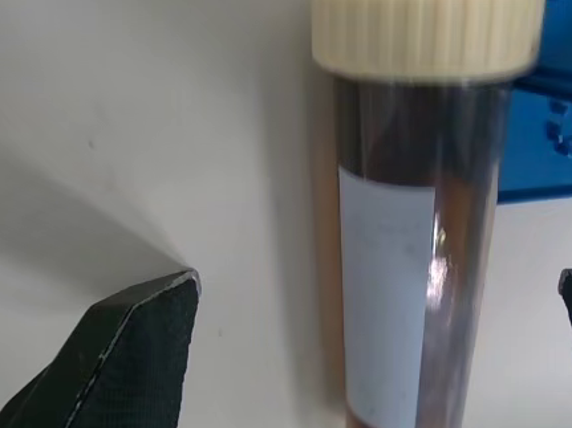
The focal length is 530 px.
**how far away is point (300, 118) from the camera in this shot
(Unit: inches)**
roughly 3.9in

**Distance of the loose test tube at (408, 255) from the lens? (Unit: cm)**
roughly 8.6cm

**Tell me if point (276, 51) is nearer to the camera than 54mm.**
nope

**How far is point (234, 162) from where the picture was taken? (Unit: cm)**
roughly 9.7cm

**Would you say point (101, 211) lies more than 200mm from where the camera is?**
nope

